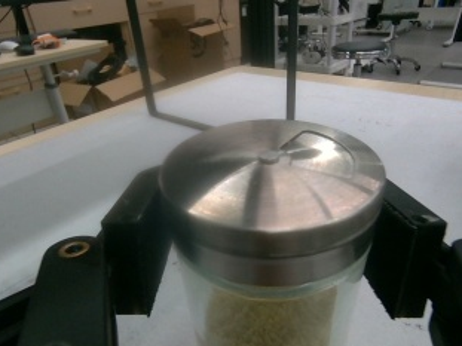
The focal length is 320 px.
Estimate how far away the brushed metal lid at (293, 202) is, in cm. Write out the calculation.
Real size ~ 4.5 cm
Endpoints: (164, 202), (381, 202)
Apparent size = 381 - 164 = 217 px
Distance from the camera = focal length * real size / apparent size = 320 * 4.5 / 217 = 6.6 cm
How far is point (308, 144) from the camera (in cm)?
8.1
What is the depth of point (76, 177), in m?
0.281
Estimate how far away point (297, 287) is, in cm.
6.3
